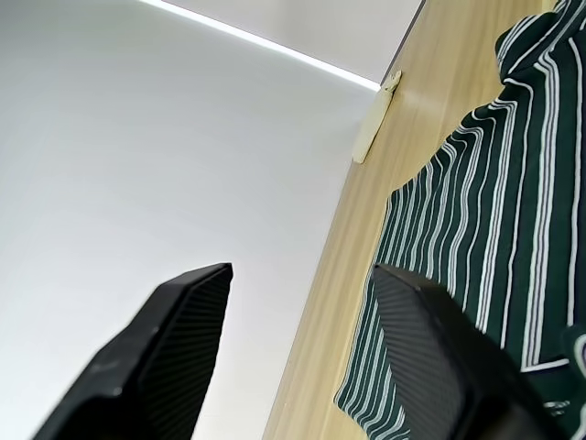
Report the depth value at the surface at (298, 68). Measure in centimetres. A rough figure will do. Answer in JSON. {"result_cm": 88}
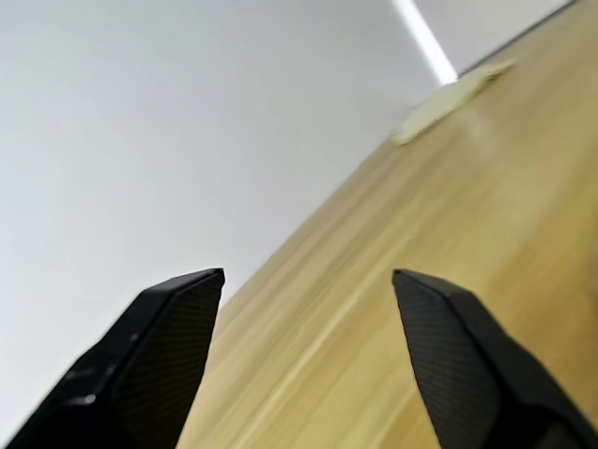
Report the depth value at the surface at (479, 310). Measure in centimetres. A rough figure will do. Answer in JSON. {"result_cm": 7}
